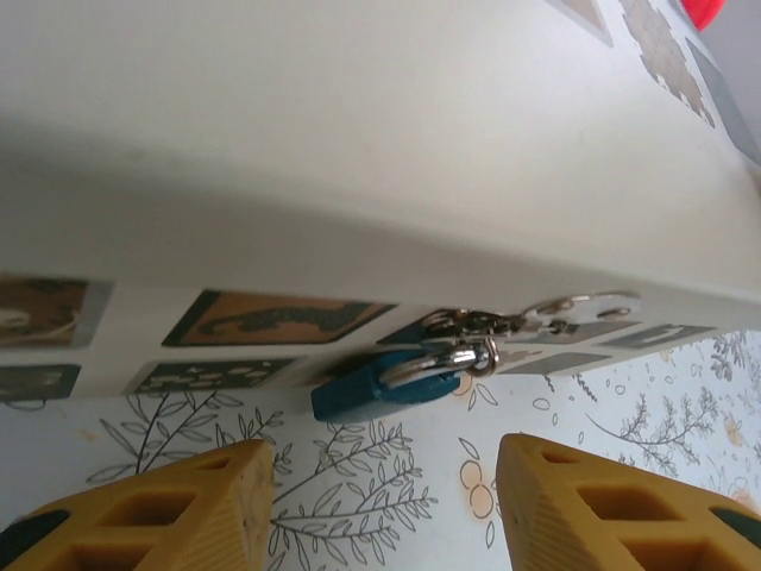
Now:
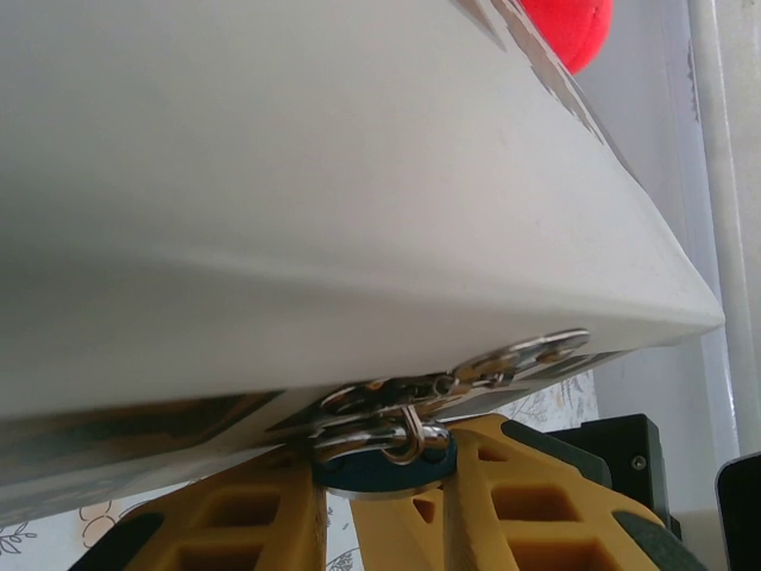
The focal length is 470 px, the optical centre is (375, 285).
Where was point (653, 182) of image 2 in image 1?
out of view
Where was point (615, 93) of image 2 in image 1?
[732, 50]
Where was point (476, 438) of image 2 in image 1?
on the gripper
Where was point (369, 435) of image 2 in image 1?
moved
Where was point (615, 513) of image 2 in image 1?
on the gripper
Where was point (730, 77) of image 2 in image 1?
out of view
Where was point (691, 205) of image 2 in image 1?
out of view
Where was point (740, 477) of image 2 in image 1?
out of view
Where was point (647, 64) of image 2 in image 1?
out of view
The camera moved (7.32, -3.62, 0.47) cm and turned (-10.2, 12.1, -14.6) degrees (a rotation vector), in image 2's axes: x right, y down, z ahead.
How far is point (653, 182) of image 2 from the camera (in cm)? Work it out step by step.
Match in image 1: out of view, so can't triangulate
Estimated depth ≈ 57.3 cm
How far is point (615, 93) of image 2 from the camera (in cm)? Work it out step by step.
Match in image 1: (732, 50)
Lens distortion: small
Without the rotation = (732, 50) rotated by (10.2, -12.1, 14.6) degrees = (671, 63)
Shift in x = 671 - 615 = 56 px
Pixels from centre = 671 - 375 = 296 px
Depth = (focal length × move right - pixels from centre × move ahead) / shift = (470 × 7.32 - 296 × 0.47) / 56 = (3440.4 - 139.12) / 56 = 3301.28 / 56 = 59.0 cm
